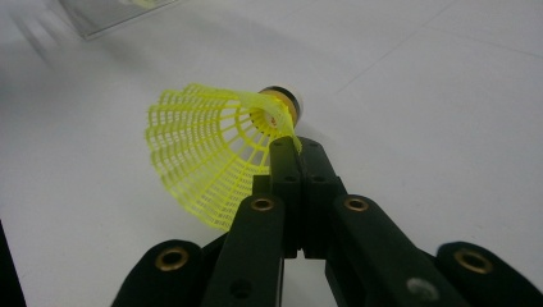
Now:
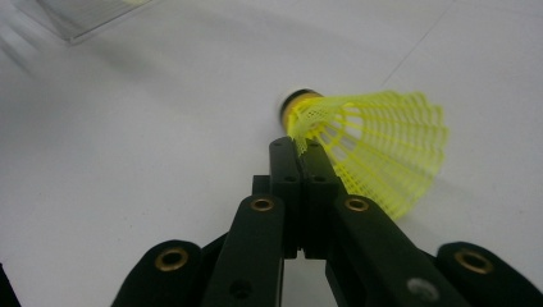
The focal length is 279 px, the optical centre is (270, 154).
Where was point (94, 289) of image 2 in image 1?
[63, 233]
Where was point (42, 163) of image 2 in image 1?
[43, 134]
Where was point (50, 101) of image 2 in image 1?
[59, 86]
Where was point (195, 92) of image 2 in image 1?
[178, 88]
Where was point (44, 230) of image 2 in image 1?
[34, 186]
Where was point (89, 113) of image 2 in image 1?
[88, 97]
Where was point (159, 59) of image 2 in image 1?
[155, 58]
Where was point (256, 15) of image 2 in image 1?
[246, 26]
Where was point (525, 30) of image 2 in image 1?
[477, 56]
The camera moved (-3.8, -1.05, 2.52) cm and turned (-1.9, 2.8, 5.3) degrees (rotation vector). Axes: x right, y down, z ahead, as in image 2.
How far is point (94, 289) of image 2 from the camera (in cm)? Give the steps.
Match in image 1: (63, 233)
Lens distortion: small
Corrected for the turn = (63, 233) rotated by (1.9, -2.8, -5.3) degrees = (51, 246)
Disparity in x = 51 - 94 = -43 px
Pixels from centre = 51 - 270 = -219 px
Depth = (focal length * move right - pixels from centre * move ahead) / disparity = (279 * (-3.8) - (-219) * 2.52) / (-43) = (-1060.2 - (-551.88)) / (-43) = -508.32 / (-43) = 11.8 cm
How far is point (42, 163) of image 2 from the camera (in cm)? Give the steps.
Match in image 1: (43, 134)
Lens distortion: small
Corrected for the turn = (43, 134) rotated by (1.9, -2.8, -5.3) degrees = (18, 146)
Disparity in x = 18 - 42 = -24 px
Pixels from centre = 18 - 270 = -252 px
Depth = (focal length * move right - pixels from centre * move ahead) / disparity = (279 * (-3.8) - (-252) * 2.52) / (-24) = (-1060.2 - (-635.04)) / (-24) = -425.16 / (-24) = 17.7 cm
